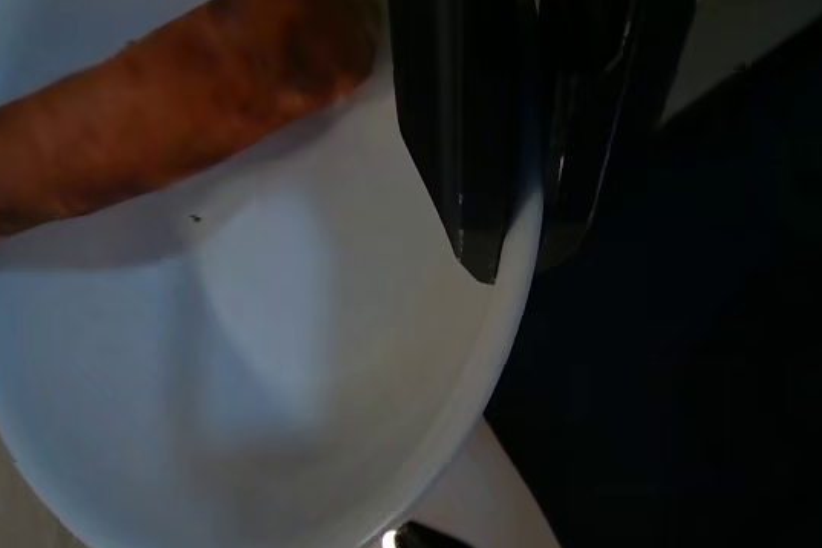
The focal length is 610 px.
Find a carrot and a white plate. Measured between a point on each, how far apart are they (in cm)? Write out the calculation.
Carrot: pixel (225, 63), depth ≈ 11.5 cm
White plate: pixel (231, 389), depth ≈ 15.3 cm
Difference across the image ≈ 6.6 cm
Depth difference = 15.3 - 11.5 = 3.8 cm
Straight-line distance = sqrt(difference across the image^2 + depth difference^2) = sqrt(6.6^2 + 3.8^2) = 7.6 cm
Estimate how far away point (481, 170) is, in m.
0.070
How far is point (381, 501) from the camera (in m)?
0.097
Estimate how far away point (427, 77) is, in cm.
6.5
